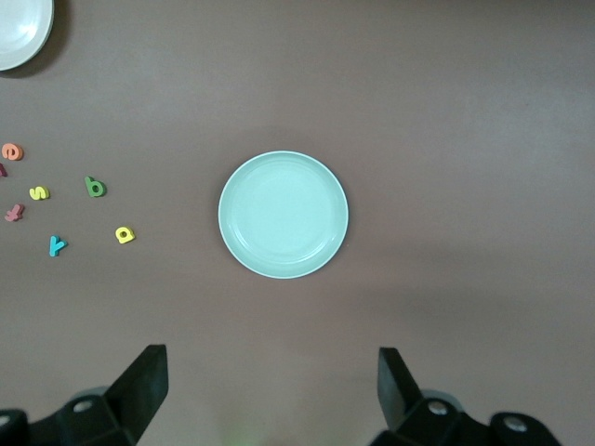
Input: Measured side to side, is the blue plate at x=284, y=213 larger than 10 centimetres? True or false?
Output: True.
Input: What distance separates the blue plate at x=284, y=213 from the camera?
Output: Roughly 57.2 centimetres.
